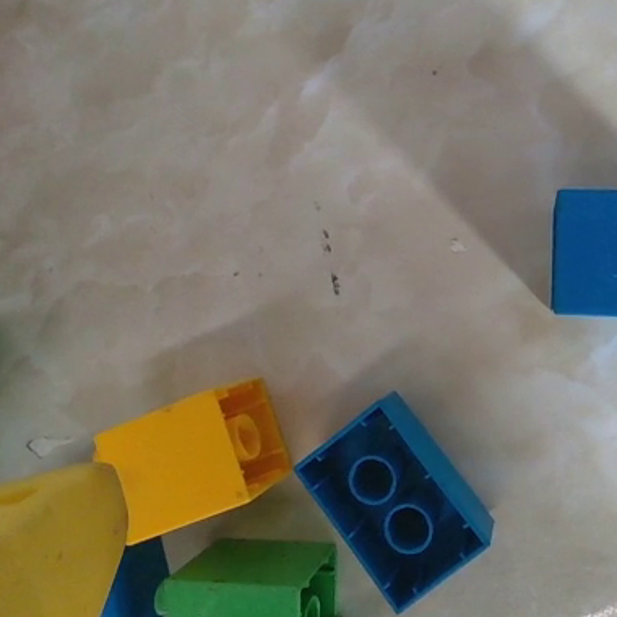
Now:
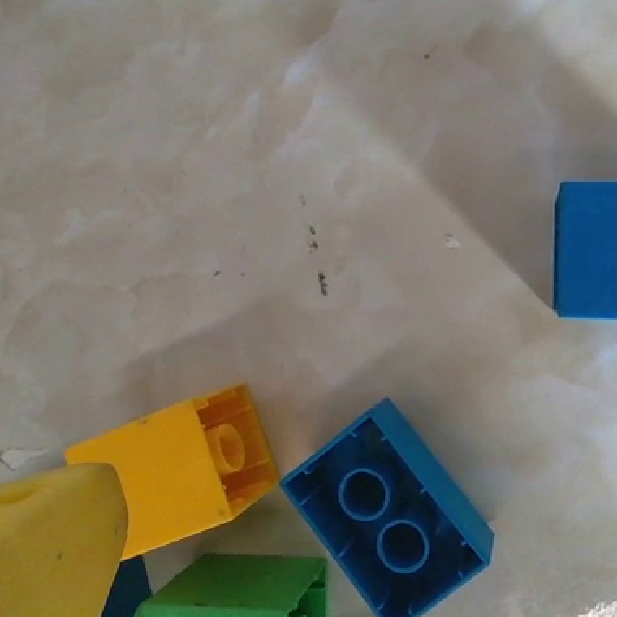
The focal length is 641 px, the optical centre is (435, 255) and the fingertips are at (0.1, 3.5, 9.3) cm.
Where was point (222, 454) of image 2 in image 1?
[240, 441]
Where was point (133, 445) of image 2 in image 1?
[156, 434]
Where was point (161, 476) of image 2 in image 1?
[183, 460]
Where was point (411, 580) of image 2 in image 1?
[416, 561]
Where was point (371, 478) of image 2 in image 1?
[379, 464]
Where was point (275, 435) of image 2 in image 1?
[288, 426]
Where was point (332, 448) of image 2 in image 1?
[342, 437]
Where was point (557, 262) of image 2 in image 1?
[555, 264]
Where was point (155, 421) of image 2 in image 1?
[177, 410]
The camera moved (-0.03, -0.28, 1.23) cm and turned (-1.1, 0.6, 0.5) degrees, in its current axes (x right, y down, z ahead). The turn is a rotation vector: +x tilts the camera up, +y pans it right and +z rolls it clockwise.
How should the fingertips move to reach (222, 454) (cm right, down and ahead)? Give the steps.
In image 1: (240, 441)
Lens distortion: small
With the camera's turn undone = (240, 441) rotated by (1.1, -0.6, -0.5) degrees = (235, 430)
Disparity in y = 430 - 454 = -24 px
Pixels from centre = 430 - 255 = 175 px
Depth = (focal length × move down - pixels from centre × move ahead) / disparity = (641 × (-0.28) - 175 × 1.23) / (-24) = (-179.48 - 215.25) / (-24) = -394.73 / (-24) = 16.4 cm
Right of the camera = (x - centre x) × depth / focal length = (222 - 435) × 16.4 / 641 = -5.4 cm
Down from the camera = (y - centre y) × depth / focal length = (454 - 255) × 16.4 / 641 = 5.1 cm
Offset = (right, down, depth) - fingertips = (-5.4, 5.1, 16.4) - (0.1, 3.5, 9.3) = (-5.5, 1.6, 7.1) cm
Between the fingers? no
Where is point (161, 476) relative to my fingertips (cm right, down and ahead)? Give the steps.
In image 1: (183, 460)
Lens distortion: small
With the camera's turn undone = (183, 460) rotated by (1.1, -0.6, -0.5) degrees = (178, 450)
Disparity in y = 450 - 476 = -26 px
Pixels from centre = 450 - 255 = 195 px
Depth = (focal length × move down - pixels from centre × move ahead) / disparity = (641 × (-0.28) - 195 × 1.23) / (-26) = (-179.48 - 239.85) / (-26) = -419.33 / (-26) = 16.1 cm
Right of the camera = (x - centre x) × depth / focal length = (161 - 435) × 16.1 / 641 = -6.9 cm
Down from the camera = (y - centre y) × depth / focal length = (476 - 255) × 16.1 / 641 = 5.6 cm
Offset = (right, down, depth) - fingertips = (-6.9, 5.6, 16.1) - (0.1, 3.5, 9.3) = (-7.0, 2.1, 6.8) cm
Between the fingers? no
